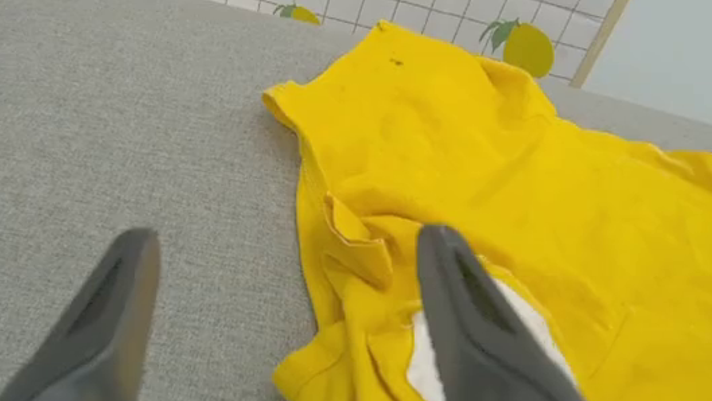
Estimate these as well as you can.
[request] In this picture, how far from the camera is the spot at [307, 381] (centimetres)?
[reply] 20.0cm
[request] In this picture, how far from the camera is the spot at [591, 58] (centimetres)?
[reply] 101.7cm
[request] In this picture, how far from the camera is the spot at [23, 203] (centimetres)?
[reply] 24.3cm
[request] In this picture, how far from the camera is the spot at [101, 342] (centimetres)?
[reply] 8.1cm
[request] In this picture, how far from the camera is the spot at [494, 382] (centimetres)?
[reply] 8.4cm
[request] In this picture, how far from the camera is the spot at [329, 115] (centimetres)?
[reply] 32.9cm
